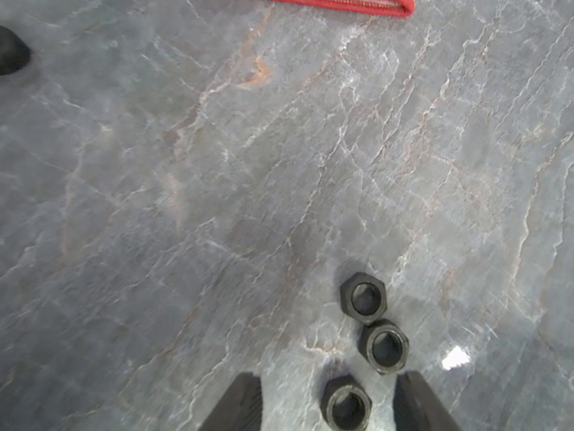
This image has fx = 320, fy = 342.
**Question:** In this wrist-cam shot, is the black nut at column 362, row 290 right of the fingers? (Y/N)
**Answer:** Y

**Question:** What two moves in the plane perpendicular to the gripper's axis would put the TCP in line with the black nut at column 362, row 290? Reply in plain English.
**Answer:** It's 2.0 cm right and 2.3 cm down in the gripper's frame.

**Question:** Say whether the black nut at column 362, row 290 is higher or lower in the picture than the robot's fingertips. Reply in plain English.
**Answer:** The black nut at column 362, row 290 is higher in the picture.

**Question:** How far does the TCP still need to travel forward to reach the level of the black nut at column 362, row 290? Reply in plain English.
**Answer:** Still 6.7 cm.

